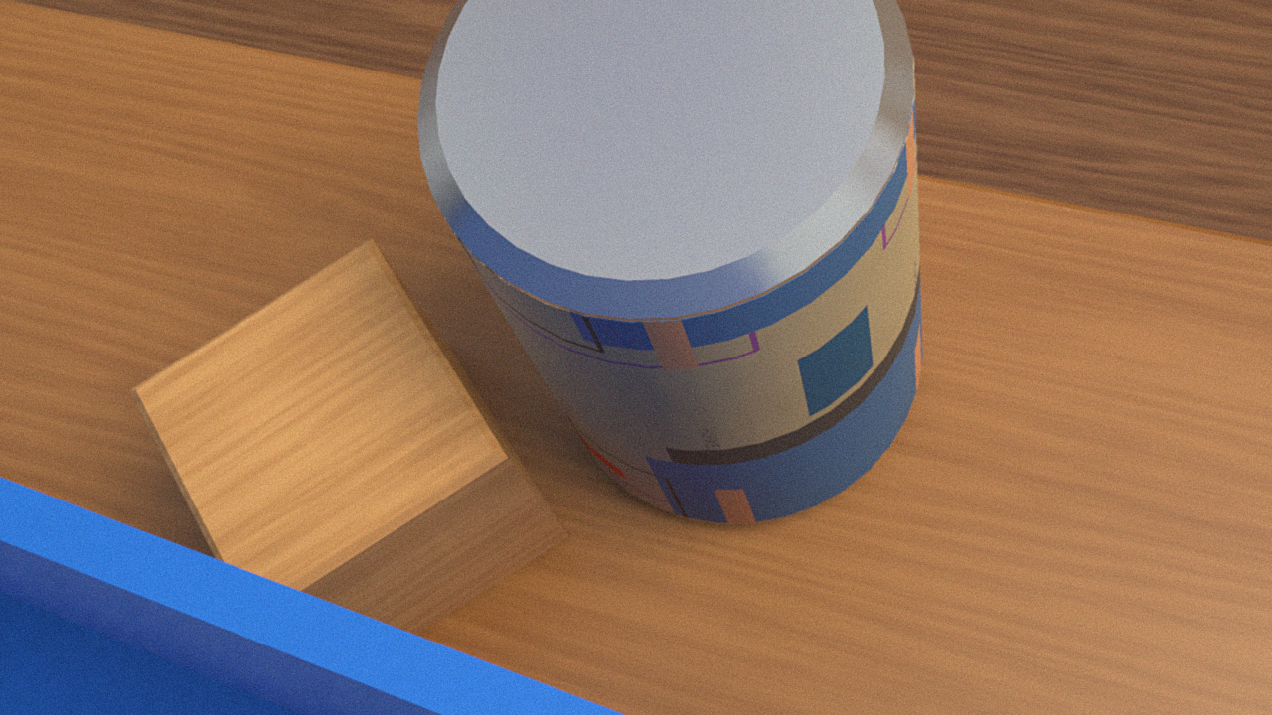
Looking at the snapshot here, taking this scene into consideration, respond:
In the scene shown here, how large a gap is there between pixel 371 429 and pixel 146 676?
8.5 centimetres

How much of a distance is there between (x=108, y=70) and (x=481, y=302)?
4.62 inches

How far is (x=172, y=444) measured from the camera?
11.53 inches

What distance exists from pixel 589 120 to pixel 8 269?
19.8 centimetres

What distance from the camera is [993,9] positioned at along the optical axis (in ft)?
4.549

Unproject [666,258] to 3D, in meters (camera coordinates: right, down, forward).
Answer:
(0.004, -0.014, 0.225)

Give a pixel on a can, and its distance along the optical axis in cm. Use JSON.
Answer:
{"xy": [694, 230], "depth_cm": 22.6}

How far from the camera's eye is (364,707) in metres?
0.191

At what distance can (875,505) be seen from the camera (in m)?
0.320

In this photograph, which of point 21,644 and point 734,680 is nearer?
point 734,680

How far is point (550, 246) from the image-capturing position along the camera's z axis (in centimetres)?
22.9

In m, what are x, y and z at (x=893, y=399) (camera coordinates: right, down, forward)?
(0.048, 0.008, 0.302)

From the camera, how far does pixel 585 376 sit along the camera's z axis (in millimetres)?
257

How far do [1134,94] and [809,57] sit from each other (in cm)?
117.8

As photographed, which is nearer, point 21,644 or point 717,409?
point 717,409

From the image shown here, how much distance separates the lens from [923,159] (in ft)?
4.411

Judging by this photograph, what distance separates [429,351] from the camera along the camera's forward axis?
0.291m

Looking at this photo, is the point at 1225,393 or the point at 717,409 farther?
the point at 1225,393
